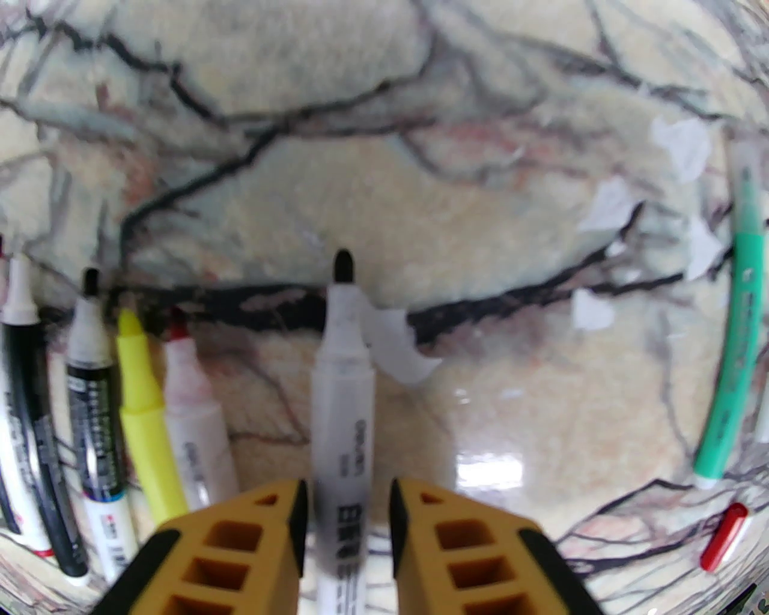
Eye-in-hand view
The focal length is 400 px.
**For the black-tipped marker seen at <343, 384> to have a smaller x coordinate than the red-tipped marker seen at <192, 408>, which way must the x-axis increase across the image: left or right?**
left

**To tow the red-tipped marker seen at <192, 408> closer to the centre of the photo, which side of it should the rope be tied to, left or right?**
right

